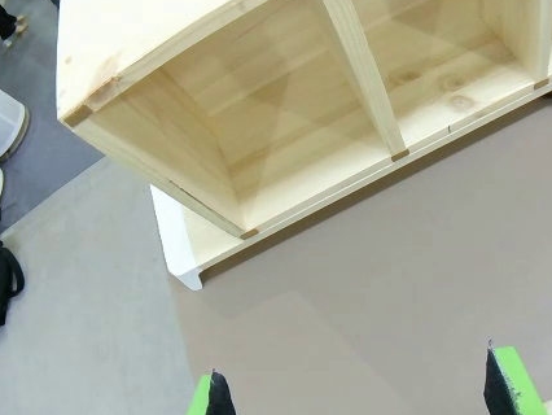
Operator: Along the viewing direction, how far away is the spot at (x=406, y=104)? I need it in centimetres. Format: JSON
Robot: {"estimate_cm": 50.0}
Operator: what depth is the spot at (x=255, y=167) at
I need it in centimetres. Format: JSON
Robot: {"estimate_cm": 55.4}
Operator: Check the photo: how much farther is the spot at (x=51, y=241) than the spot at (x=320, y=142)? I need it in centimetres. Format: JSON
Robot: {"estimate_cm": 146.9}
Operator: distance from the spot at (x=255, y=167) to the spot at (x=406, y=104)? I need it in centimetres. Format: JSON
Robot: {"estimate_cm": 18.8}
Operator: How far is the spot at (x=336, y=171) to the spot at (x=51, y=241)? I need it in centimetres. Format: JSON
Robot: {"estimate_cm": 186.6}
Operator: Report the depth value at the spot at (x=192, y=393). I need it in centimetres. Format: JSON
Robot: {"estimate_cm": 145.2}
